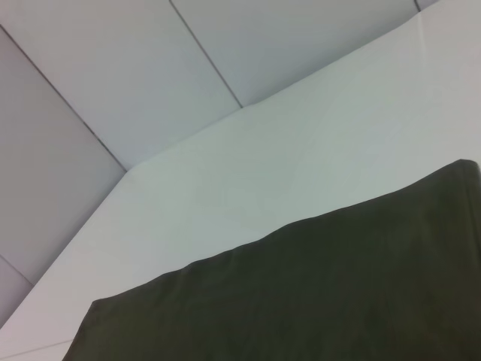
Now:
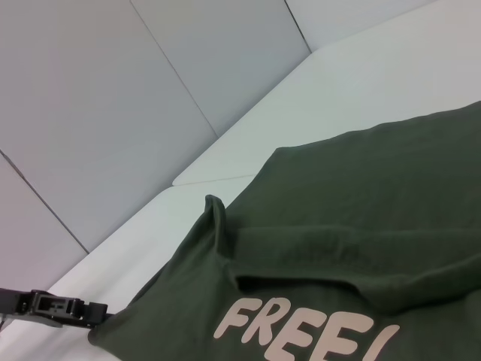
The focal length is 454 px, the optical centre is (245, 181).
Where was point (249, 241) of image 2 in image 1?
out of view
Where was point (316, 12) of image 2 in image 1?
[121, 134]
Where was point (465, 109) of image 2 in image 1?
[263, 242]
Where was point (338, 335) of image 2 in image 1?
out of view
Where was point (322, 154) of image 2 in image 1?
[139, 307]
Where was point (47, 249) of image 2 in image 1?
out of view
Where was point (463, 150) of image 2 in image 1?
[266, 294]
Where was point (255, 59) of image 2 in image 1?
[63, 191]
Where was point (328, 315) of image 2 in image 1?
out of view
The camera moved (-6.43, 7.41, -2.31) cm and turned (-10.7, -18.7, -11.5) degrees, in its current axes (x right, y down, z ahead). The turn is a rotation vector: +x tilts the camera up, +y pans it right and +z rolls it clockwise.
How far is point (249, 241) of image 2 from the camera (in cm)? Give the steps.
Same point in image 1: out of view, so can't triangulate
Depth by eye ≈ 51.0 cm
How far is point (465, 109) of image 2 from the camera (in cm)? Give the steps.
Same point in image 1: (263, 242)
Lens distortion: small
Without the rotation = (263, 242) rotated by (10.7, 18.7, 11.5) degrees = (413, 176)
Parallax in y = 176 − 109 = 67 px
Pixels from centre = 176 − 181 = -5 px
Depth = (focal length × move down − pixels from centre × move ahead) / parallax = (454 × 7.41 − (-5) × (-2.31)) / 67 = (3364.14 − 11.55) / 67 = 3352.59 / 67 = 50.0 cm
